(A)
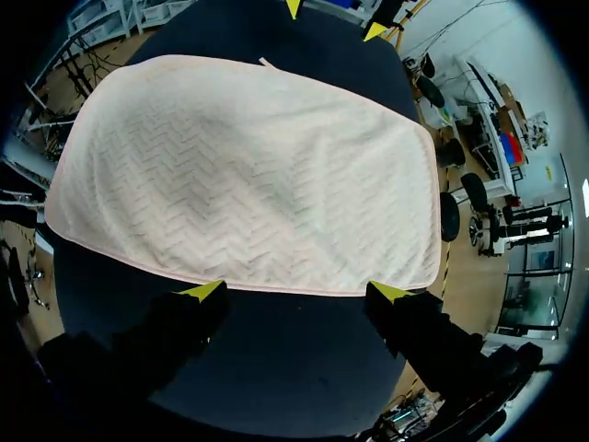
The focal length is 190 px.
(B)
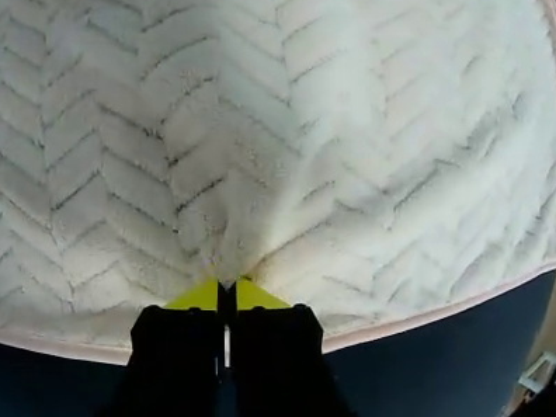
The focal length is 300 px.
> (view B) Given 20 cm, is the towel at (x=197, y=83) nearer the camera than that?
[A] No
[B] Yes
B
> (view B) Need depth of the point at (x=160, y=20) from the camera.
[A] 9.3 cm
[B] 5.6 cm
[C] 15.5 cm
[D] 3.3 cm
A
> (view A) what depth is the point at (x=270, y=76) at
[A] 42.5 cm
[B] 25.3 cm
B
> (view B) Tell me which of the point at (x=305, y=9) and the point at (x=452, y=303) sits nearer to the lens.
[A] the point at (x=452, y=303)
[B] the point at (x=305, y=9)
B
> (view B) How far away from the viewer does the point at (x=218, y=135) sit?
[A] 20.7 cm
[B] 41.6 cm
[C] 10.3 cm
C
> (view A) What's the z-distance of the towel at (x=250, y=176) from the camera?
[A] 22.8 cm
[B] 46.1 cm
A
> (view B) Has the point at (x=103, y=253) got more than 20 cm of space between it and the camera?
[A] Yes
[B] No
B
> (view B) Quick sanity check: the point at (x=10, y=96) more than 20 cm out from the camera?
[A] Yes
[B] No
B
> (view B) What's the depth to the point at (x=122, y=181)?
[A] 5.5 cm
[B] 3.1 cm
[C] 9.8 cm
C
